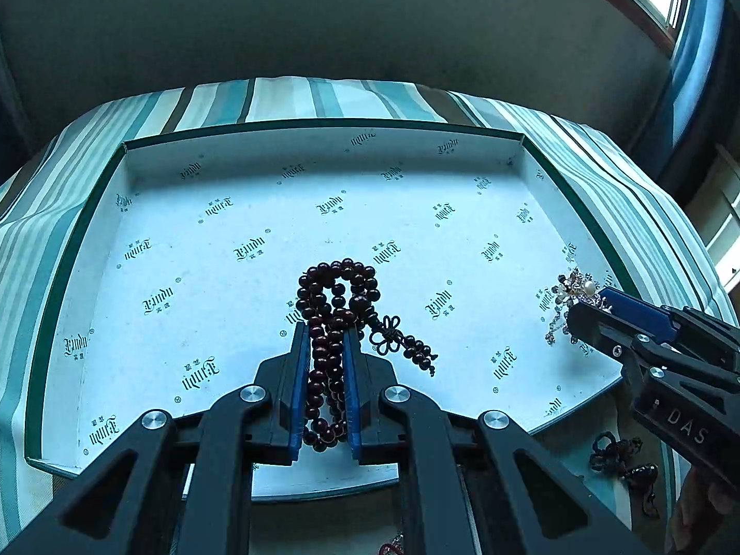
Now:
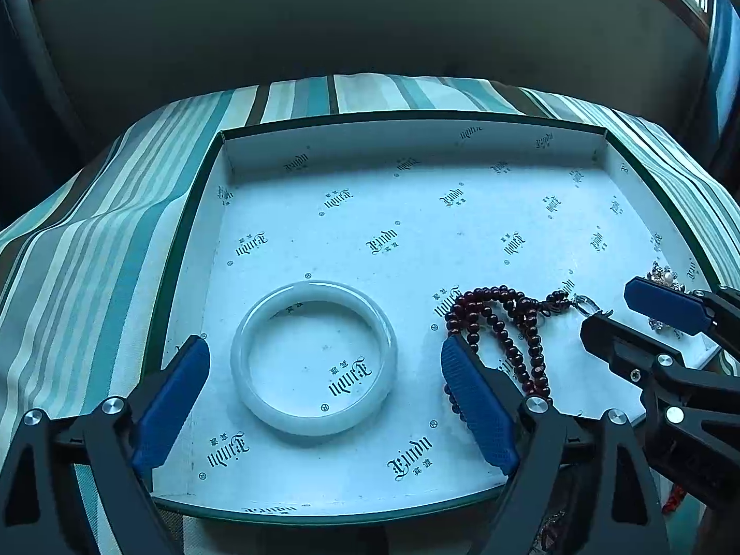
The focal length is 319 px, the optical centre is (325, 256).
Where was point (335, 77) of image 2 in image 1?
[257, 81]
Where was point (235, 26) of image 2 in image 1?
[177, 26]
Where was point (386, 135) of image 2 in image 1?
[273, 144]
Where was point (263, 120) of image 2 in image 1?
[177, 126]
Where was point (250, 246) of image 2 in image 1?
[136, 251]
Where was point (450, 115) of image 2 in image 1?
[342, 122]
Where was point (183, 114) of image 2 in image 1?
[112, 116]
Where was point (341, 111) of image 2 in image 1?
[246, 118]
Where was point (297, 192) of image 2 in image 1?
[185, 200]
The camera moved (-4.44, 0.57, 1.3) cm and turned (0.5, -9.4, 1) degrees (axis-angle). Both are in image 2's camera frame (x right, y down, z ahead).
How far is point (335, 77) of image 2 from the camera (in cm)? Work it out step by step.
In image 1: (257, 81)
Lens distortion: too large to triangulate
Depth ≈ 36.1 cm
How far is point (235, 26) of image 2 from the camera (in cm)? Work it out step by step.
In image 1: (177, 26)
Lens distortion: too large to triangulate
Depth ≈ 47.8 cm
